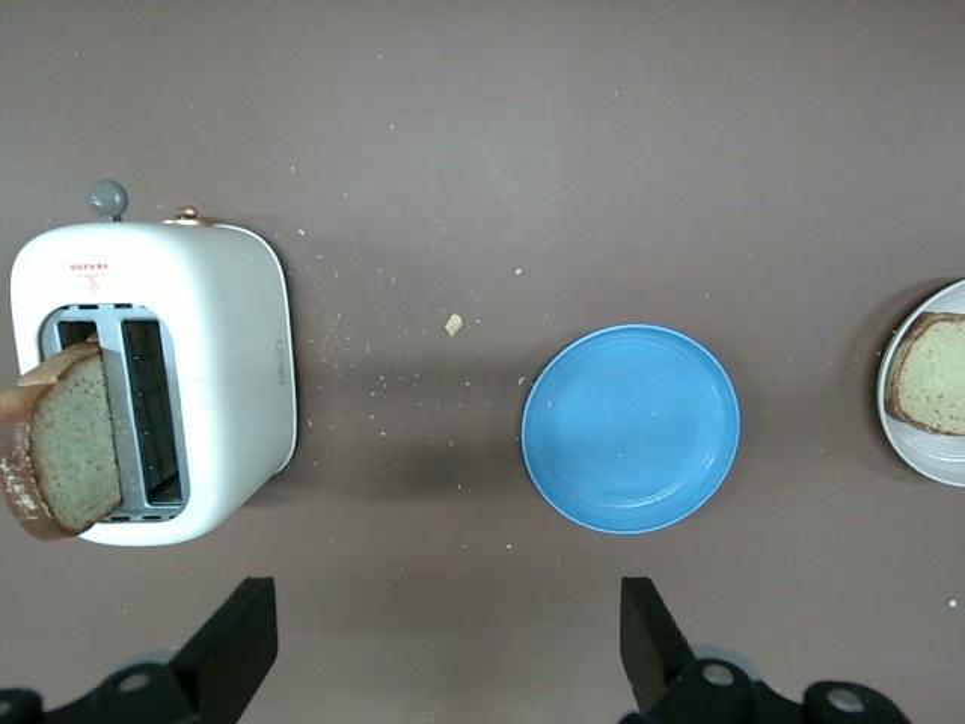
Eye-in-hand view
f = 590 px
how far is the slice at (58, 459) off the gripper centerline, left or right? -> I'd say 0.241 meters to the left.
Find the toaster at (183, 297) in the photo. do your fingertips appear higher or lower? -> In the photo, the fingertips appear lower than the toaster at (183, 297).
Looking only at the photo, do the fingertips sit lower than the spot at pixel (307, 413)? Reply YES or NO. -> YES.
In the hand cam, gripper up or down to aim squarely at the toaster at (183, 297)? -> Direction: up.
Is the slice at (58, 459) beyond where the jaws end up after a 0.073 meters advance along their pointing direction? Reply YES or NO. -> YES
